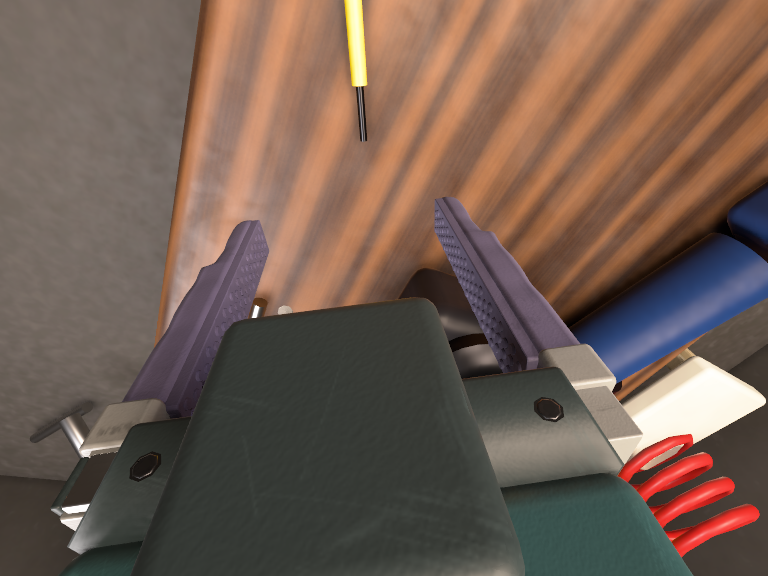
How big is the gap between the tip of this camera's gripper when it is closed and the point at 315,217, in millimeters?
176

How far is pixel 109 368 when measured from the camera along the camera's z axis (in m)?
1.418

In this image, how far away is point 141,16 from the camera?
0.796 metres

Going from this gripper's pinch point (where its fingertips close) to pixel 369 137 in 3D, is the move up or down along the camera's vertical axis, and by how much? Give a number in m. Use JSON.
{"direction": "up", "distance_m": 0.097}

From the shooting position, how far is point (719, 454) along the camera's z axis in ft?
5.996

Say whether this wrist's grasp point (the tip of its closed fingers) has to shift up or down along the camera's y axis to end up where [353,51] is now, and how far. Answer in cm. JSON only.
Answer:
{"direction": "up", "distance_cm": 13.8}

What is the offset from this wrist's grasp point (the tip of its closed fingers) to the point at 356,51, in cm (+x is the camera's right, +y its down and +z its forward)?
(-0.4, -13.8, 8.2)

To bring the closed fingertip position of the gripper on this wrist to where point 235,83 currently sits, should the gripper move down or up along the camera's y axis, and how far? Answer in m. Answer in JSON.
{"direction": "up", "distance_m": 0.123}

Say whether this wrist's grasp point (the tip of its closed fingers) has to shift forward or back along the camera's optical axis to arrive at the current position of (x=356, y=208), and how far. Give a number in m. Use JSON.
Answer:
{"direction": "forward", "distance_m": 0.164}

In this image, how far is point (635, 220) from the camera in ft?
1.211

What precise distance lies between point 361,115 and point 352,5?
6.7 centimetres

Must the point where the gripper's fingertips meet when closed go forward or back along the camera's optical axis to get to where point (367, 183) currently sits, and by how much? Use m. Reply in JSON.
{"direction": "forward", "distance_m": 0.151}

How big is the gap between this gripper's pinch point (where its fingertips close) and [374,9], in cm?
18.3

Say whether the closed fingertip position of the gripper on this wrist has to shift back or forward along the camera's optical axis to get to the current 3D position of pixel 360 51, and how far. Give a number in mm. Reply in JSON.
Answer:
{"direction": "forward", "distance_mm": 82}

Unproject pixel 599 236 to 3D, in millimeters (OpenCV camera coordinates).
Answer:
(233, -56, 376)

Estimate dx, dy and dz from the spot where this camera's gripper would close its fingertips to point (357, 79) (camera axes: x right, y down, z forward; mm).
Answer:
(-4, -124, 92)

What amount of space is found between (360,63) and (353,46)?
11 millimetres

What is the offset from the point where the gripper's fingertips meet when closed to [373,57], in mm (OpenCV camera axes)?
(8, -143, 95)

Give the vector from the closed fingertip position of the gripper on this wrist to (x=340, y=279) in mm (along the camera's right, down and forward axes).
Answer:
(-31, 21, 209)
